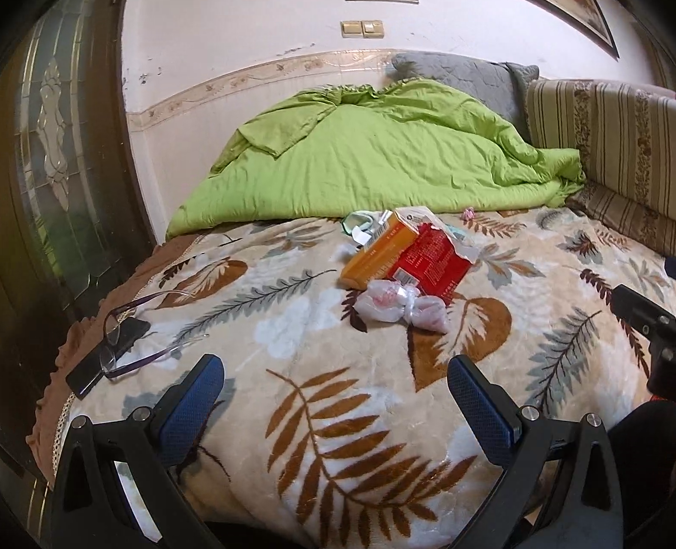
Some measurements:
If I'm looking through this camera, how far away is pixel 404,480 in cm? 13.0 cm
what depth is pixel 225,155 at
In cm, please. 76.2 cm
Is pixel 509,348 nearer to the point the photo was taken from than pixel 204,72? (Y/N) Y
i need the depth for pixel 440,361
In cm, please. 21.3 cm
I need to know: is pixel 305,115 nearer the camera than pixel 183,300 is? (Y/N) N
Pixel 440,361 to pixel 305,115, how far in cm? 71.8 cm
